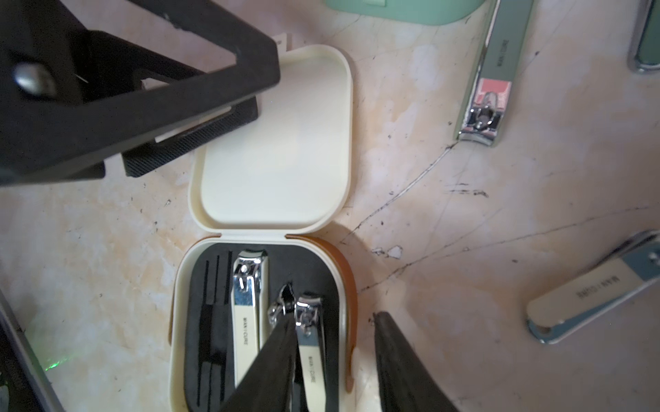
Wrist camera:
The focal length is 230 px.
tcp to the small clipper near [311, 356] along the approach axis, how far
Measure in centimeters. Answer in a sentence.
The approach depth from the fingertips to the small clipper near [311, 356] is about 0.6 cm.
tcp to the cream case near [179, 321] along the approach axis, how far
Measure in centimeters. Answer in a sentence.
The approach depth from the fingertips to the cream case near [179, 321] is about 3.2 cm.
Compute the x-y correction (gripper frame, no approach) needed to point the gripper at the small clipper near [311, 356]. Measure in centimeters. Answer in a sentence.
In the gripper frame, pointing the fingers straight at the small clipper near [311, 356] calls for a shift of 0.9 cm left and 2.2 cm down.
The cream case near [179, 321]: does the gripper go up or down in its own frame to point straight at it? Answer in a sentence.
In the end effector's frame, the vertical direction toward the cream case near [179, 321] is down.
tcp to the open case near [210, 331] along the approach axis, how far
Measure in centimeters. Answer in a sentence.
The approach depth from the fingertips to the open case near [210, 331] is about 2.6 cm.
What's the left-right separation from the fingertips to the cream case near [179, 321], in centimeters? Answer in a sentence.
The lateral offset of the cream case near [179, 321] from the gripper fingertips is 9.1 cm left.
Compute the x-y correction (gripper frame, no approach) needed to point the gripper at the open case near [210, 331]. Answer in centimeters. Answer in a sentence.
To center the open case near [210, 331] on the tool axis, the gripper moves 7.0 cm left and 3.4 cm down.
